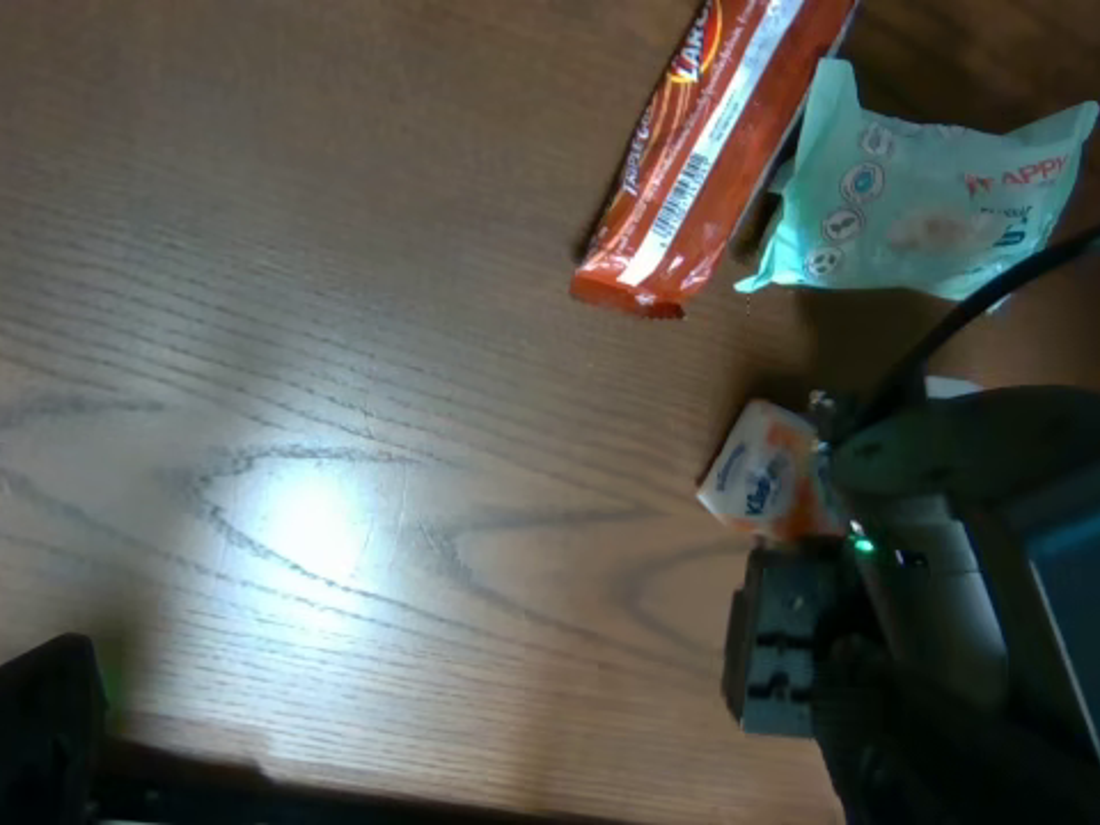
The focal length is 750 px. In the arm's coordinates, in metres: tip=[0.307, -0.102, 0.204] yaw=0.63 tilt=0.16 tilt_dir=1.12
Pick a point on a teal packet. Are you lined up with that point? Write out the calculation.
Teal packet: pixel (922, 205)
Going straight down, the gripper lands at: (375, 297)
Gap right in the image ≈ 0.193 m
Gap up in the image ≈ 0.041 m
Image right, in the arm's axes = (cos(yaw), sin(yaw)) = (cos(0.63), sin(0.63)) = (0.808, 0.589)
Image up, in the arm's axes = (-sin(yaw), cos(yaw)) = (-0.589, 0.808)
Move = gap right × image right + gap up × image up = 0.193 × (0.808, 0.589) + 0.041 × (-0.589, 0.808) = (0.132, 0.147) m
Target = tip + move = (0.307, -0.102) + (0.132, 0.147) = (0.439, 0.045) m
Length of the move = √(0.132² + 0.147²) = 0.198 m
Lined up (within 0.02 m)? 0.198 ≥ 0.02, so no
